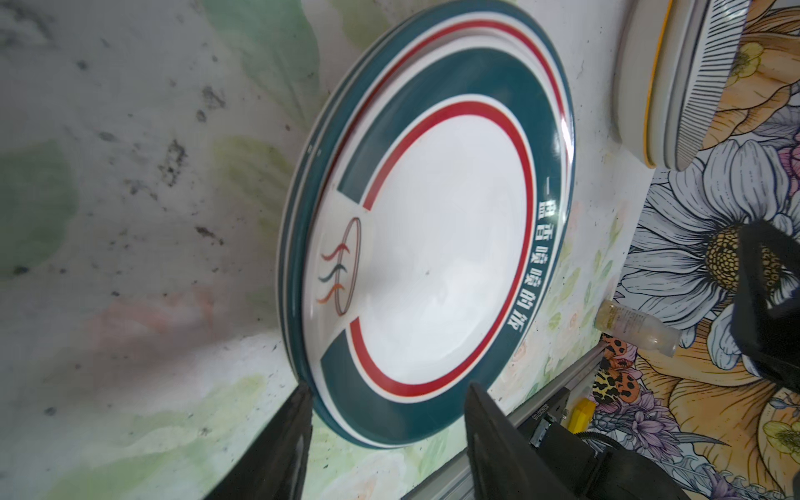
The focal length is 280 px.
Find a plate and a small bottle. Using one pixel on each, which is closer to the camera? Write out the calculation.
Plate: at (429, 205), depth ≈ 13.3 cm
Small bottle: at (626, 323), depth ≈ 43.2 cm
Depths: 13.3 < 43.2
Closer to the camera: plate
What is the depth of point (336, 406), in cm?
10.4
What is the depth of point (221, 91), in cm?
8.6
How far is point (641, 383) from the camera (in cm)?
54.7
